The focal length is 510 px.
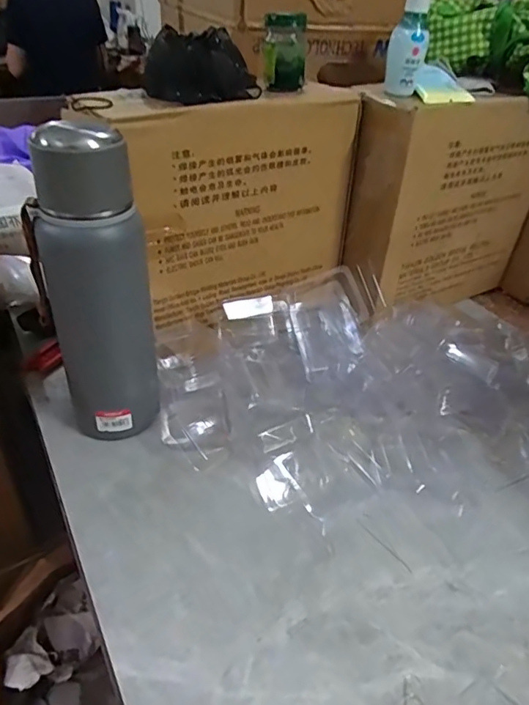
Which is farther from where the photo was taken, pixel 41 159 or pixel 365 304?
pixel 365 304

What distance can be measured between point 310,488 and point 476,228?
0.430m

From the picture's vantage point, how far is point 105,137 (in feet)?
1.171

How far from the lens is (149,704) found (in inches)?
12.65

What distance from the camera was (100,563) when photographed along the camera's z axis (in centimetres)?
39.3

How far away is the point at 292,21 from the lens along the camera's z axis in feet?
1.665

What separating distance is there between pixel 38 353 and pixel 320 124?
403 millimetres

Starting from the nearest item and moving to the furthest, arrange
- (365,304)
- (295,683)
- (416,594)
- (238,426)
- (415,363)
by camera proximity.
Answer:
1. (295,683)
2. (416,594)
3. (238,426)
4. (415,363)
5. (365,304)

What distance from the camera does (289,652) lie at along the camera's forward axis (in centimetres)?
34.8

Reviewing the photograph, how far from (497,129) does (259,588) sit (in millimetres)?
556

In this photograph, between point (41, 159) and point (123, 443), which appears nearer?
point (41, 159)

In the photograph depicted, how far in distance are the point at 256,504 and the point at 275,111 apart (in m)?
0.373

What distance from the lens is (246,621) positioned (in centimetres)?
36.3

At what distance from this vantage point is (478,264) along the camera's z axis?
2.378 feet

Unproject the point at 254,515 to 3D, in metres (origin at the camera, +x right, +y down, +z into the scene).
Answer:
(-0.009, 0.141, 0.441)

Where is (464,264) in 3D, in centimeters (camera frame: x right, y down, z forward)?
(27.7, -12.2, 70.6)

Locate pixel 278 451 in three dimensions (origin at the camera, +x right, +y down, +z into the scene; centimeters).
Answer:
(1.4, 9.6, 49.8)

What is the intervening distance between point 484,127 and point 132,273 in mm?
432

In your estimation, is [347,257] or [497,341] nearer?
[497,341]

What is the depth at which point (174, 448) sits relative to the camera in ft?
1.598

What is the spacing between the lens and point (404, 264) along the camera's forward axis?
2.072 ft

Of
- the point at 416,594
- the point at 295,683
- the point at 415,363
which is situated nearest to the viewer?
the point at 295,683

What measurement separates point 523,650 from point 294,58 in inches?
22.10
